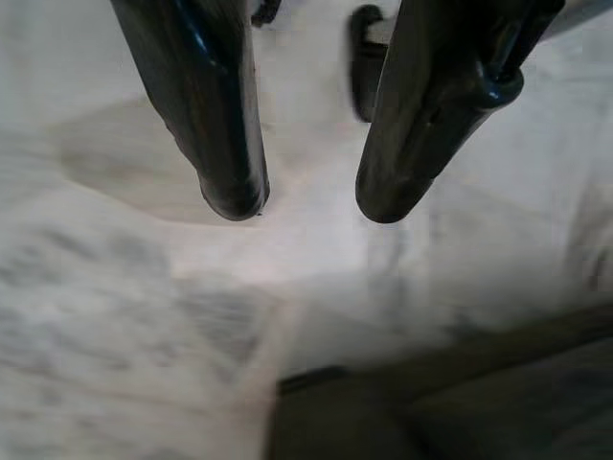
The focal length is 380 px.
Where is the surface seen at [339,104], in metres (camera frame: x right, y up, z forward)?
(0.050, 0.209, 0.631)

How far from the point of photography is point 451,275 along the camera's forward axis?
2.576ft

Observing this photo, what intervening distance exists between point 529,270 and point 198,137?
923mm

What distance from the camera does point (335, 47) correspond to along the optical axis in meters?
0.61

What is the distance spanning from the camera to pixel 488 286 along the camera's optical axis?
31.92 inches

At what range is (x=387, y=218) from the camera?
0.10m

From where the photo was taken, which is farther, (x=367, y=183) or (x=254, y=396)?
(x=254, y=396)

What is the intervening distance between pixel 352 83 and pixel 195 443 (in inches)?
29.01

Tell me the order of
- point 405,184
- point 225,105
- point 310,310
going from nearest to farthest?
1. point 225,105
2. point 405,184
3. point 310,310

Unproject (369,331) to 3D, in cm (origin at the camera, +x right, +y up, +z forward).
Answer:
(12.1, -20.4, 76.5)

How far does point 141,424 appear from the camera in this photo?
742 millimetres

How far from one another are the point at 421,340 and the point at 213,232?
1.601 feet

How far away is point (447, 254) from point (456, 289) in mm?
82

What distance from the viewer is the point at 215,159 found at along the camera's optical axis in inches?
2.66

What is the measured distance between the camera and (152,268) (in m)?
0.62

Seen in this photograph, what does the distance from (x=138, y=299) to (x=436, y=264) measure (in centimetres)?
56.7

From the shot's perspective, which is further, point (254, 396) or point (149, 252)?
point (254, 396)

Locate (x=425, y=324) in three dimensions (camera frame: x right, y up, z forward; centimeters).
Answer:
(24.3, -19.7, 79.0)

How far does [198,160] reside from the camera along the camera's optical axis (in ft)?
0.23

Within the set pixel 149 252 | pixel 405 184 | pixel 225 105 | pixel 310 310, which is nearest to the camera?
pixel 225 105

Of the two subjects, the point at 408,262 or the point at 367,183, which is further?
the point at 408,262

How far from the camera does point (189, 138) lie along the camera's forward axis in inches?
2.55

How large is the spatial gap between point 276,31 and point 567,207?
0.72 m
